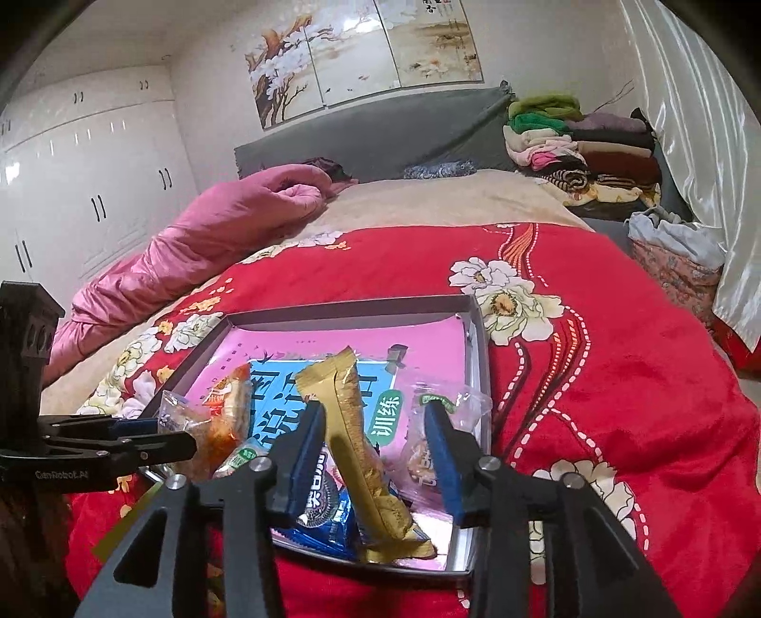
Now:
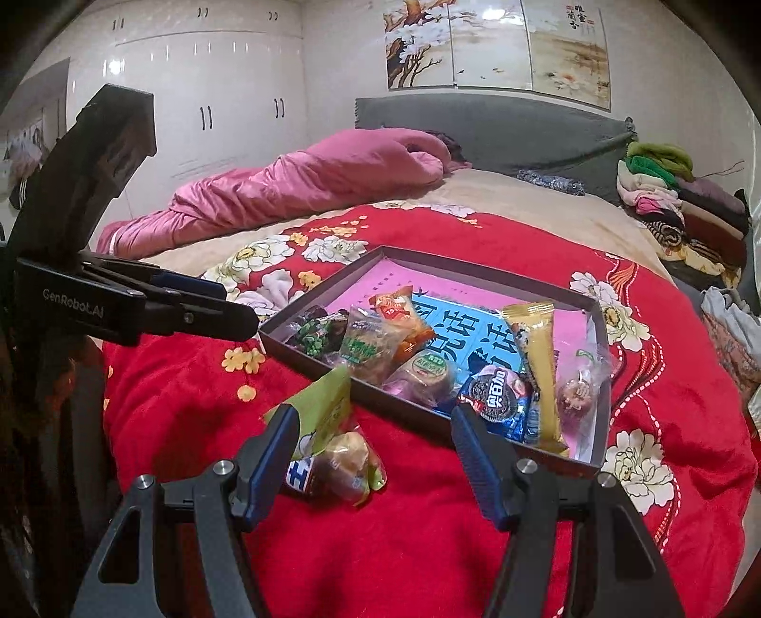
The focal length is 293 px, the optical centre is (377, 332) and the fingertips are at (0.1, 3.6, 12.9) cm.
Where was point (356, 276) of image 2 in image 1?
[205, 359]
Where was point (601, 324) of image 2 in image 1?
[479, 328]
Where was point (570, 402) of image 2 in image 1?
[418, 476]
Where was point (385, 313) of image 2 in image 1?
[209, 405]
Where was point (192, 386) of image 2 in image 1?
[92, 511]
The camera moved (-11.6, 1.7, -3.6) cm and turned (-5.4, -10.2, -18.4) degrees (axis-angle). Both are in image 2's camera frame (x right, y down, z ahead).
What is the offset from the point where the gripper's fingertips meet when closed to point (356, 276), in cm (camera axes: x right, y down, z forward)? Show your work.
Match in image 1: (205, 359)
Lens distortion: too large to triangulate
Estimated depth ≈ 37.0 cm
Right of the camera = (x − centre x) × depth ÷ focal length = (356 − 377) × 37.0 ÷ 293 = -2.7 cm
Down from the camera = (y − centre y) × depth ÷ focal length = (276 − 332) × 37.0 ÷ 293 = -7.1 cm
Offset = (right, down, depth) − fingertips = (-2.7, -7.1, 37.0) − (0.1, 3.6, 12.9) = (-2.8, -10.7, 24.1) cm
Between the fingers? no
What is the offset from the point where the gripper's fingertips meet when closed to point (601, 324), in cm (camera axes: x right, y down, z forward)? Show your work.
Match in image 1: (479, 328)
Lens distortion: too large to triangulate
Estimated depth ≈ 24.1 cm
Right of the camera ≈ 23.5 cm
Down from the camera ≈ -0.8 cm
Offset = (right, down, depth) − fingertips = (23.5, -0.8, 24.1) − (0.1, 3.6, 12.9) = (23.4, -4.4, 11.2) cm
Between the fingers? no
